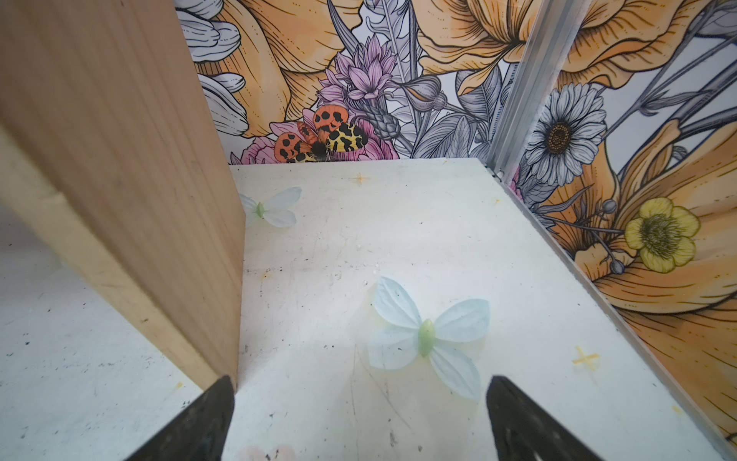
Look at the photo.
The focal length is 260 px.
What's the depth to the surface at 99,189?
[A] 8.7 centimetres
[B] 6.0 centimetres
A
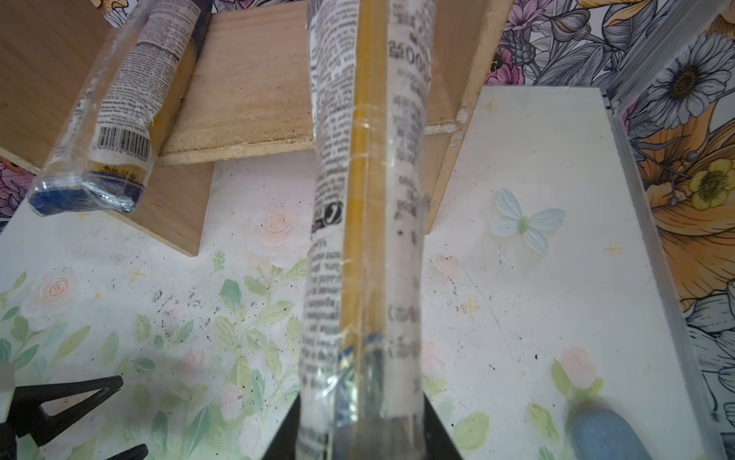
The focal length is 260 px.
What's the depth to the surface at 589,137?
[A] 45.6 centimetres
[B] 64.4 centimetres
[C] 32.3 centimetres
A
